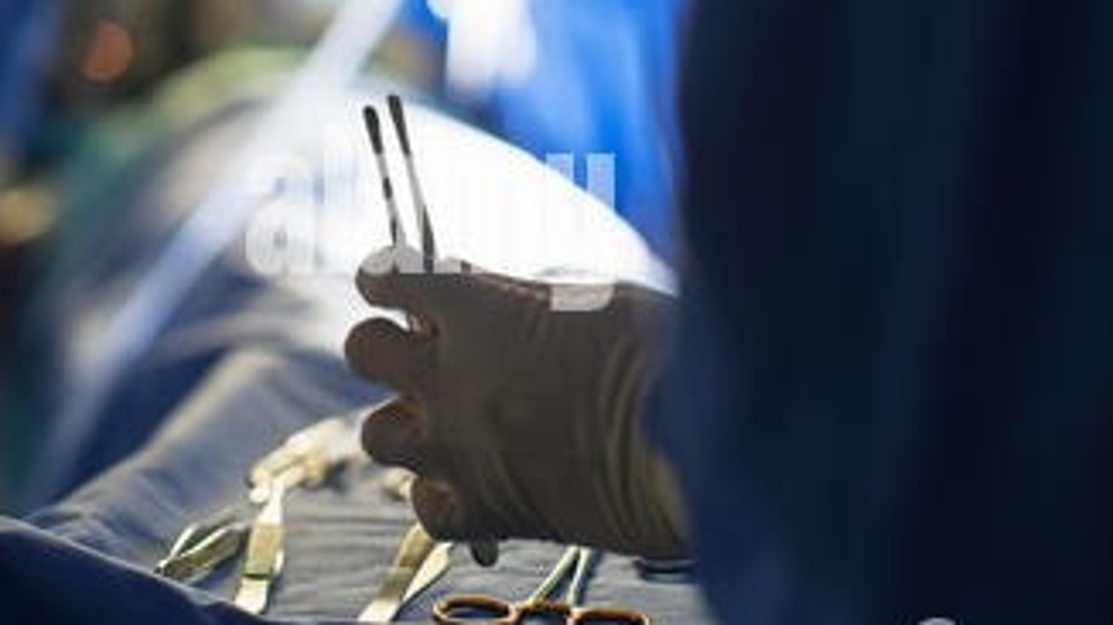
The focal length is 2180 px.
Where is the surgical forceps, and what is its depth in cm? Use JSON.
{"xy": [425, 233], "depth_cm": 66.7}
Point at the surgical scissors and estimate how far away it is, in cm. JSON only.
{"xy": [544, 606], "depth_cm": 69.3}
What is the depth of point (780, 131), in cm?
52.4
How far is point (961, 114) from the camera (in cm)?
51.1
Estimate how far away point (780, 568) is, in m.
0.54
